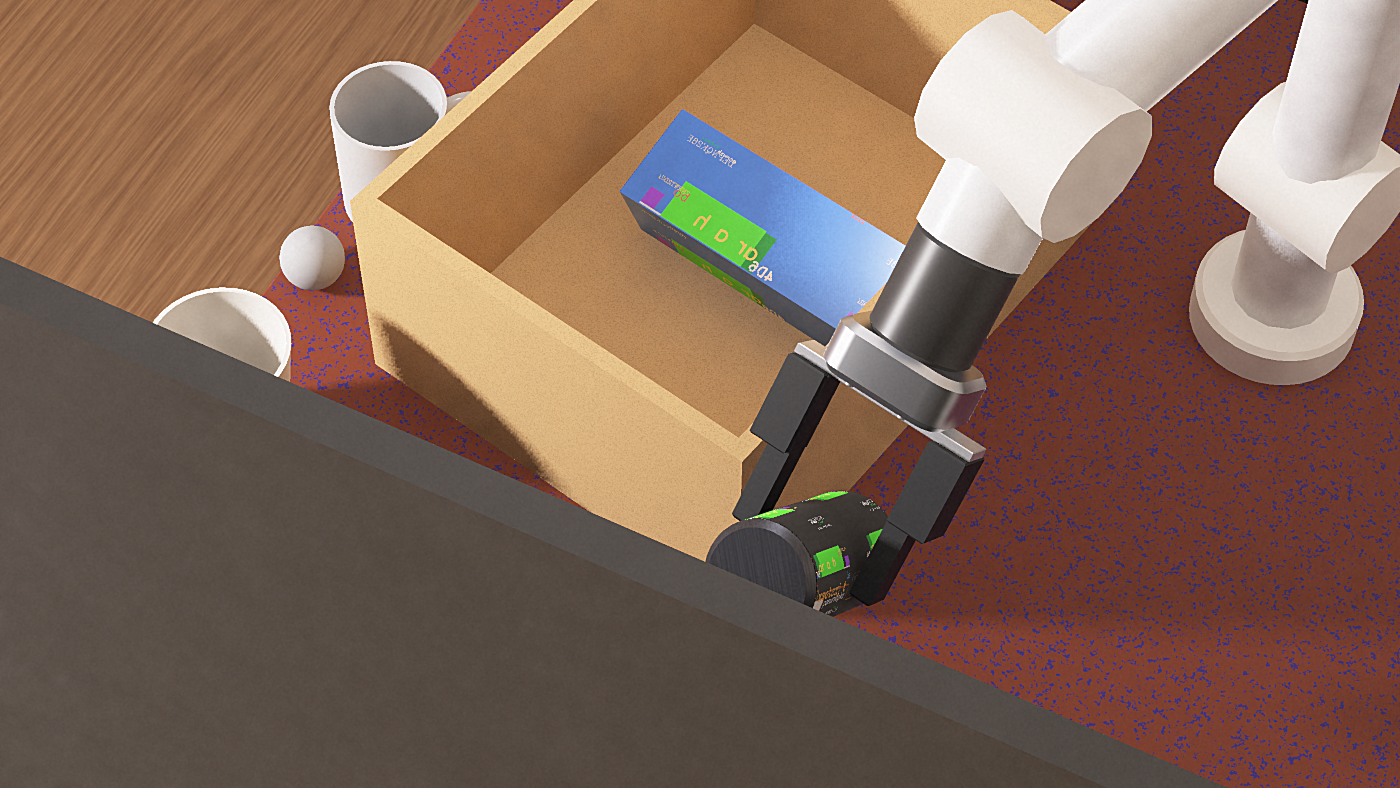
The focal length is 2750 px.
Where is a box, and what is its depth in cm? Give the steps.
Pixel: (758, 228)
Opposite edges: (724, 281), (791, 176)
Size in the image = sqrt((791 - 724)^2 + (281 - 176)^2) = 125 px
Physical size: about 8.3 cm
Distance = focal length * physical size / size in the image = 2750 * 8.3 / 125 = 182.6 cm
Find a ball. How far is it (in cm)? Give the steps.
Pixel: (312, 258)
Opposite edges: (280, 258), (344, 258)
Size in the image = 344 - 280 = 64 px
Physical size: about 4.2 cm
Distance = focal length * physical size / size in the image = 2750 * 4.2 / 64 = 180.5 cm
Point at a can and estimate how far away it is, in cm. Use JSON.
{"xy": [804, 548], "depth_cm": 144.2}
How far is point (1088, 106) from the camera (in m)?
1.378
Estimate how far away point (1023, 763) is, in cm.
102.6
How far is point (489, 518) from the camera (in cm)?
107.6
